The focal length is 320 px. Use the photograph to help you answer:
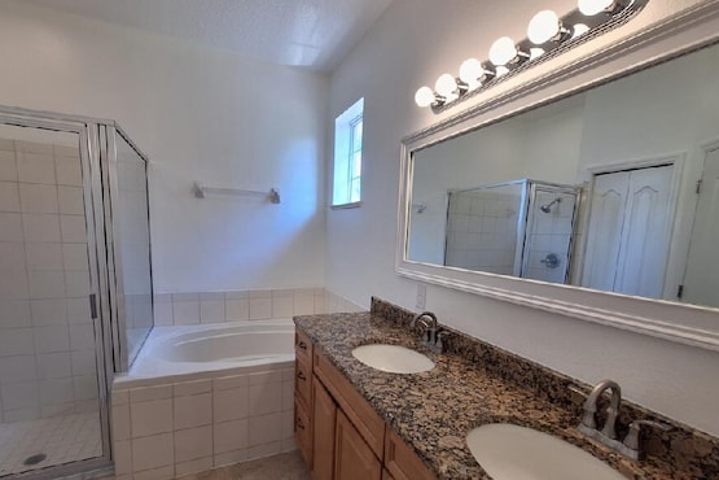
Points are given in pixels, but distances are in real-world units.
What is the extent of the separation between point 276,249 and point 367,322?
4.28 ft

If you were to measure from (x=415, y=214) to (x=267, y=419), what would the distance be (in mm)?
1503

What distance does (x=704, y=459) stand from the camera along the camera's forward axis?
0.68 metres

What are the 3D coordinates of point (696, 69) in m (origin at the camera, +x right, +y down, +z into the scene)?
(0.77, -0.39, 0.74)

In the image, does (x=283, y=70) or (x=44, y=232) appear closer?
(x=44, y=232)

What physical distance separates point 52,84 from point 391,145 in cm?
225

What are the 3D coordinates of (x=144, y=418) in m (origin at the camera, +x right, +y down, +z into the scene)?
(-1.14, 0.94, 1.66)

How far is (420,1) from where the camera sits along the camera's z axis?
165 cm

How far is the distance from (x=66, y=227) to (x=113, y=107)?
885 millimetres

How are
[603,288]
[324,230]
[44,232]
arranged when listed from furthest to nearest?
[324,230] > [44,232] > [603,288]

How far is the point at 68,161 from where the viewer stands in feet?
6.28

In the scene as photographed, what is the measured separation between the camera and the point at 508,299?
114 cm

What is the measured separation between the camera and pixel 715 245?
2.33ft

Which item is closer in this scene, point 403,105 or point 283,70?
point 403,105

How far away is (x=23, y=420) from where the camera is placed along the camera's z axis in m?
2.03

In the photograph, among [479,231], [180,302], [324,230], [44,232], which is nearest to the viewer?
[479,231]

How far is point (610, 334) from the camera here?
0.87 metres

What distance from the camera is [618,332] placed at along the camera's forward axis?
85cm

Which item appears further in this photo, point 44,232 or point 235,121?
point 235,121

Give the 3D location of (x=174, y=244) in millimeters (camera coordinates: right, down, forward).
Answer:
(-1451, 35, 2449)

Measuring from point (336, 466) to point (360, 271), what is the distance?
1215mm

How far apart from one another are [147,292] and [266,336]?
0.94 meters

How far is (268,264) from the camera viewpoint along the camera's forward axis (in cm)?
277
